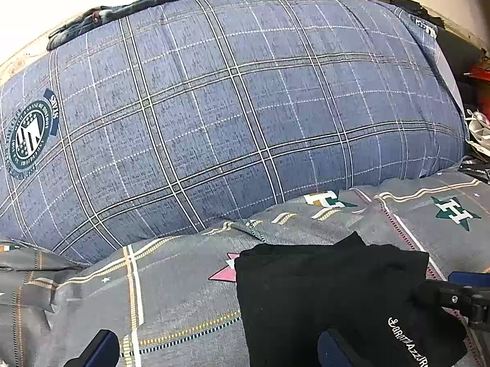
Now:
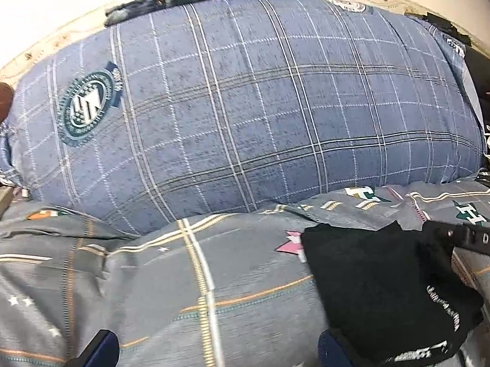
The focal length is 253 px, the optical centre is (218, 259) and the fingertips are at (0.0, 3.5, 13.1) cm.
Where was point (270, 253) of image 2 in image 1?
[203, 282]
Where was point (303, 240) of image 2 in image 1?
[236, 267]
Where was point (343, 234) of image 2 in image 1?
[282, 257]
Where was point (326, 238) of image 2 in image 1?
[262, 262]
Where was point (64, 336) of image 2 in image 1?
out of view
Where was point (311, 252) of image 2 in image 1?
[243, 281]
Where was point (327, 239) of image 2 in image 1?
[262, 264]
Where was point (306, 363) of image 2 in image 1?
out of view
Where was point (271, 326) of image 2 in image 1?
out of view
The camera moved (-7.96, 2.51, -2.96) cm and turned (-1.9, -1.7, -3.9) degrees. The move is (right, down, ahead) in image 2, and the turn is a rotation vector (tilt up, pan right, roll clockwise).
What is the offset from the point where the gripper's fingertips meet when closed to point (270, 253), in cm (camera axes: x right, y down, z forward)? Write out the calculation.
Same point in image 1: (203, 282)
Lens distortion: small
Corrected for the turn = (203, 282) rotated by (1.9, 1.7, 3.9) degrees = (209, 273)
Shift in x = 209 − 270 = -61 px
Pixels from centre = 209 − 218 = -9 px
Depth = (focal length × move right − pixels from centre × move ahead) / shift = (253 × (-7.96) − (-9) × (-2.96)) / (-61) = (-2013.88 − 26.64) / (-61) = -2040.52 / (-61) = 33.5 cm
Right of the camera = (x − centre x) × depth / focal length = (270 − 218) × 33.5 / 253 = 6.9 cm
Down from the camera = (y − centre y) × depth / focal length = (253 − 259) × 33.5 / 253 = -0.8 cm
Offset = (right, down, depth) − fingertips = (6.9, -0.8, 33.5) − (0.0, 3.5, 13.1) = (6.9, -4.3, 20.4) cm
Between the fingers? no
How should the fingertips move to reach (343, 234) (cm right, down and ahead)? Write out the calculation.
Same point in image 1: (282, 257)
Lens distortion: too large to triangulate
Depth ≈ 30.6 cm
Right of the camera ≈ 16.5 cm
Down from the camera ≈ -3.3 cm
Offset = (right, down, depth) − fingertips = (16.5, -3.3, 30.6) − (0.0, 3.5, 13.1) = (16.5, -6.8, 17.5) cm
Between the fingers? no
